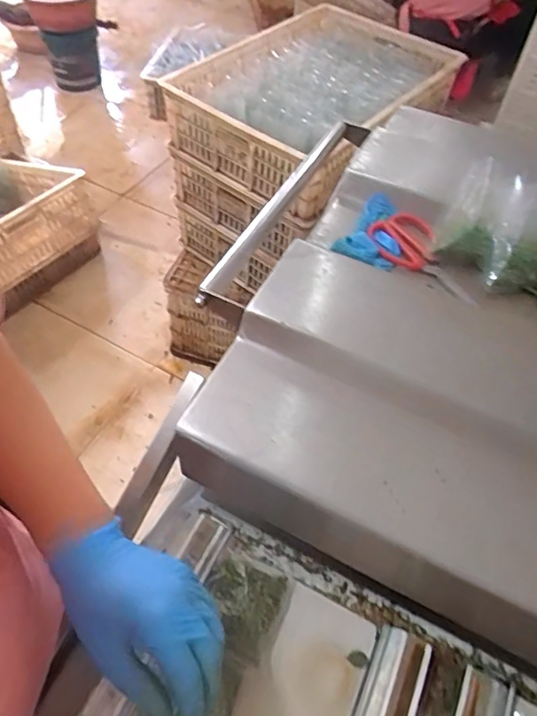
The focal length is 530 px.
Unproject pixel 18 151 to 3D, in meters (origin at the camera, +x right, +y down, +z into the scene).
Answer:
(-0.938, -0.776, 1.934)

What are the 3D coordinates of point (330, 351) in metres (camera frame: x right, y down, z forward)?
(0.063, -0.008, 0.540)

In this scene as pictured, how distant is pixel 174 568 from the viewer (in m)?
0.404

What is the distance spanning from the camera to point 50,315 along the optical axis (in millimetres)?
1810

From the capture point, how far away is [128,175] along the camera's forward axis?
2.566 m

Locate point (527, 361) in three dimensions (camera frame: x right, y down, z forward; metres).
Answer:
(0.256, 0.002, 0.530)

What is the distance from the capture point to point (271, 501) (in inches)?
20.80

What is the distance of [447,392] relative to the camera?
515 millimetres

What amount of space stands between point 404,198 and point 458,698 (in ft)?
1.797

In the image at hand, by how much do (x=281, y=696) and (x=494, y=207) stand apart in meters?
0.571

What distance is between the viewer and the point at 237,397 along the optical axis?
530 mm

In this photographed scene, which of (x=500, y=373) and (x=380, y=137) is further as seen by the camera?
(x=380, y=137)

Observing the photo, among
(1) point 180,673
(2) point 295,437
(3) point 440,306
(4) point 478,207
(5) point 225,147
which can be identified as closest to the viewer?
(1) point 180,673

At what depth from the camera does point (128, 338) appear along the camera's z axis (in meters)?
1.777

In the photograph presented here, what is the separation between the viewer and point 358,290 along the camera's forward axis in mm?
580

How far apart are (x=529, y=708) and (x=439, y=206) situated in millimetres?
538

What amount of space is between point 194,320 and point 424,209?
96.2 centimetres

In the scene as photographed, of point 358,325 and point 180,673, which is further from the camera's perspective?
point 358,325

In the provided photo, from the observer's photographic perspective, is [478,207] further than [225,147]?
No

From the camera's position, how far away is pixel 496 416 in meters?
0.497

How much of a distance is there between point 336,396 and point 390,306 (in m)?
0.125

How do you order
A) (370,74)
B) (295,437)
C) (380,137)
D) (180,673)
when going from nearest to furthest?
1. (180,673)
2. (295,437)
3. (380,137)
4. (370,74)

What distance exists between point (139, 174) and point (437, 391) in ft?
7.761
